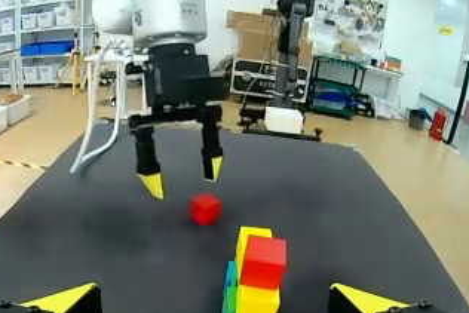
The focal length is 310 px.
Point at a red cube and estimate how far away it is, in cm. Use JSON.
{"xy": [264, 257], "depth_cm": 22.2}
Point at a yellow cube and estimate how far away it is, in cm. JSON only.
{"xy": [257, 304], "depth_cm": 22.6}
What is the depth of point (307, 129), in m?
3.321
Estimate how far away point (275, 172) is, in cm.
60.3
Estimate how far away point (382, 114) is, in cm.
427.7
